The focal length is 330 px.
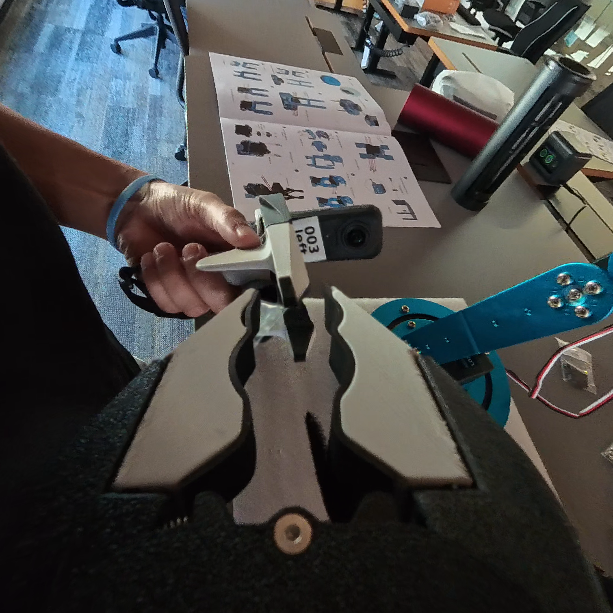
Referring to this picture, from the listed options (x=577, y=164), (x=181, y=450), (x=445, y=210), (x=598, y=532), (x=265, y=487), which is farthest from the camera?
(x=577, y=164)

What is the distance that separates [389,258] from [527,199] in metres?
0.342

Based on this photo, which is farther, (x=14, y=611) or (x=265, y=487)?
(x=265, y=487)

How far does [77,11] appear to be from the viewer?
2758 millimetres

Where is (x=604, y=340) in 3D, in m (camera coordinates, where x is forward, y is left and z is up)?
(0.425, -0.376, -0.046)

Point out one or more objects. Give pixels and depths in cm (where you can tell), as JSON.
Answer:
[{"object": "desk", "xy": [455, 255], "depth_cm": 44.8}, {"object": "dark cylinder", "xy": [519, 137], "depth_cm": 43.5}, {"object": "open booklet", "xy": [308, 137], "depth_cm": 50.9}, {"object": "small clear bag", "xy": [265, 323]}]

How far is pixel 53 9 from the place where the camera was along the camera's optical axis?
2672 millimetres

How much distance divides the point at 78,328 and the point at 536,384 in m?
0.302

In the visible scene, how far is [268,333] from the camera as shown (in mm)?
197

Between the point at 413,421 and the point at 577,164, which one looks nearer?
the point at 413,421

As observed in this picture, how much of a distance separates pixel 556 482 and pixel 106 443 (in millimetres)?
378

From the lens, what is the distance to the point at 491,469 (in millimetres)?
64

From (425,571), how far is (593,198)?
825mm

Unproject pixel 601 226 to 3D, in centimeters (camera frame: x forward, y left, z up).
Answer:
(59.0, -50.7, 13.5)

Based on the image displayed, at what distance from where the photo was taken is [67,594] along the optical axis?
4.2 cm

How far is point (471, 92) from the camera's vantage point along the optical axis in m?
0.628

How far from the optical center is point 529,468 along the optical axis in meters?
0.065

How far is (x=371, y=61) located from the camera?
3.311m
